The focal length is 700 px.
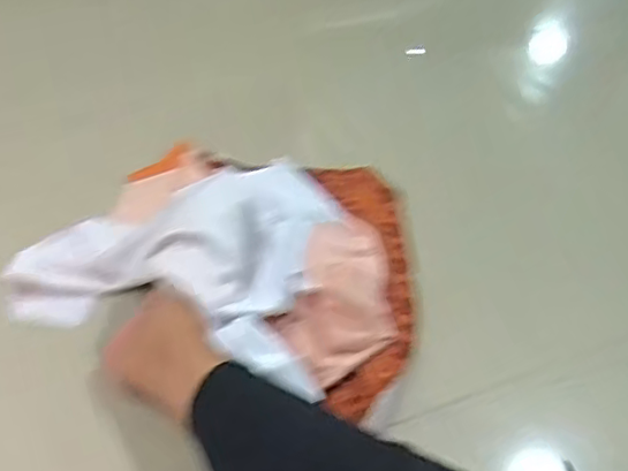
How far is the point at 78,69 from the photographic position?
1360 millimetres

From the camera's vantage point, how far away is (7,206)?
137.2cm

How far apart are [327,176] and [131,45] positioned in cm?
65.4

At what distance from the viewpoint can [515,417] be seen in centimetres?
95.9

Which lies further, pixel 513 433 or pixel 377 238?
pixel 513 433

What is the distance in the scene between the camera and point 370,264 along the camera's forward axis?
802mm

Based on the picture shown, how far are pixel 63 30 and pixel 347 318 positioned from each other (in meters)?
0.950

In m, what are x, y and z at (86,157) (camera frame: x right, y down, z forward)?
(-0.456, -0.158, 1.386)

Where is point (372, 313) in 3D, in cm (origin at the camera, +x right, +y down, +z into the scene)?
(6.2, 8.4, 75.2)

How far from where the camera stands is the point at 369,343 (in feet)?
2.389

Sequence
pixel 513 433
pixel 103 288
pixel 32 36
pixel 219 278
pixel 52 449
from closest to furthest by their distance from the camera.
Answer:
pixel 52 449 < pixel 219 278 < pixel 103 288 < pixel 513 433 < pixel 32 36

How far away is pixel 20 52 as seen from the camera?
1342 mm

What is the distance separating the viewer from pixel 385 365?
2.405 ft

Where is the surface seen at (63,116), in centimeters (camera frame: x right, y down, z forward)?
(-49.6, -23.6, 136.8)

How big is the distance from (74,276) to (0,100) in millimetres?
761

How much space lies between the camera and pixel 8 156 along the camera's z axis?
1.365m

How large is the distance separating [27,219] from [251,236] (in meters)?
0.832

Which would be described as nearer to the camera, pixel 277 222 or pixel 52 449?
pixel 52 449

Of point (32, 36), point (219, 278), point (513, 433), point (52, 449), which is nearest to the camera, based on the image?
point (52, 449)

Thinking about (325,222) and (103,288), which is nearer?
(103,288)

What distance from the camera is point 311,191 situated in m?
0.893

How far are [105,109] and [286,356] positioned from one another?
927 millimetres

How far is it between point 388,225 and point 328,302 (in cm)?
17.3
